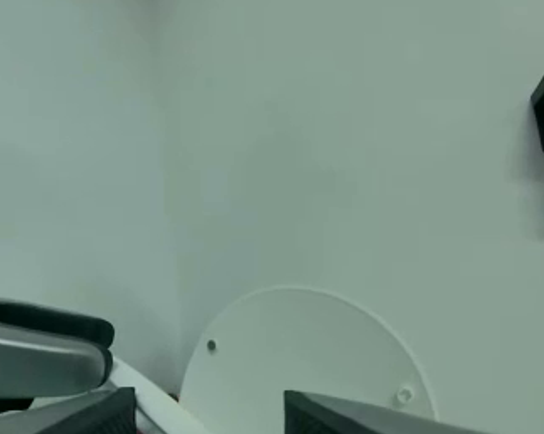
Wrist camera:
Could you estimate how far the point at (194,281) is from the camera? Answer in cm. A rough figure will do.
83cm
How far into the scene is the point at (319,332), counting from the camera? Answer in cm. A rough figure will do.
27cm
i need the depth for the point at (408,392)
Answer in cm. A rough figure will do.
20cm
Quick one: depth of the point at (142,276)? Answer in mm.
773mm
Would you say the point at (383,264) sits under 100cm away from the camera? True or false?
true
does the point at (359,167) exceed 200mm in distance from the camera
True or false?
true
